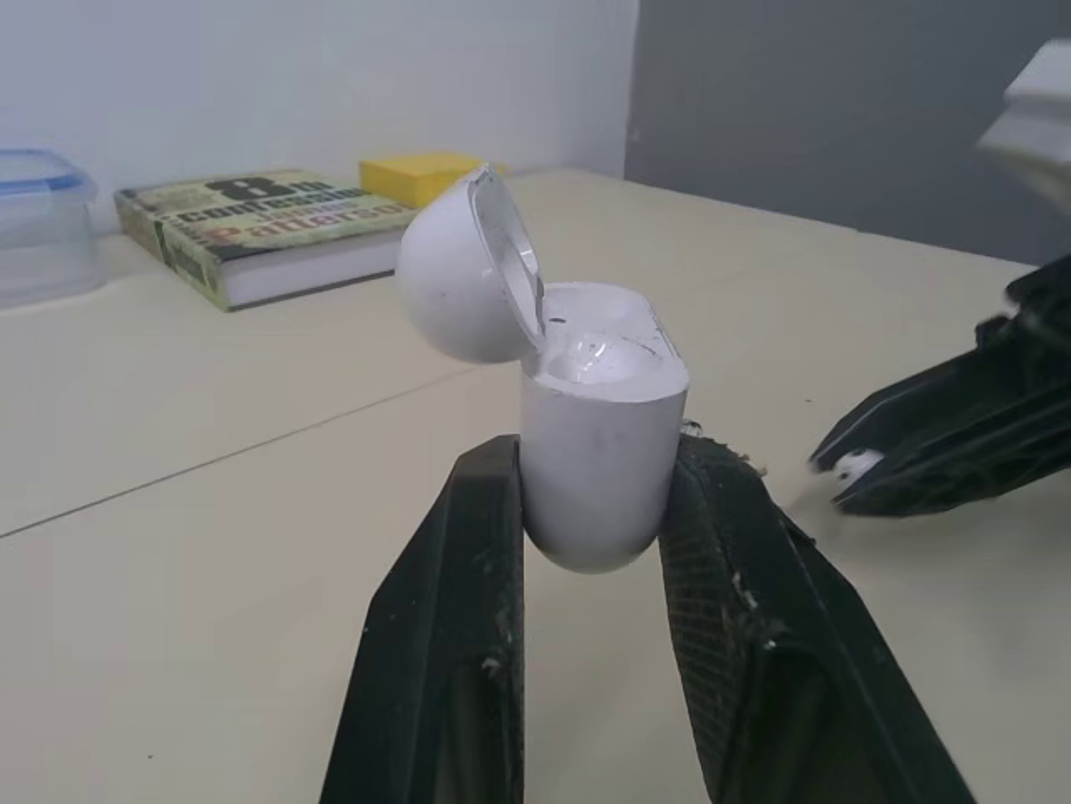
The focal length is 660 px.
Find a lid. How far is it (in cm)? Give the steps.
Location: (466, 277)
Opposite edges: (437, 199), (504, 361)
Size in the image = √((504 - 437)² + (361 - 199)²) = 175 px
Physical size ≈ 2.1 cm
Distance from the camera = focal length × physical size / size in the image = 660 × 2.1 / 175 = 7.9 cm
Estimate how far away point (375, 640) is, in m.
0.062
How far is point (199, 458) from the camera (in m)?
0.262
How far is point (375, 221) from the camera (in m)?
0.481
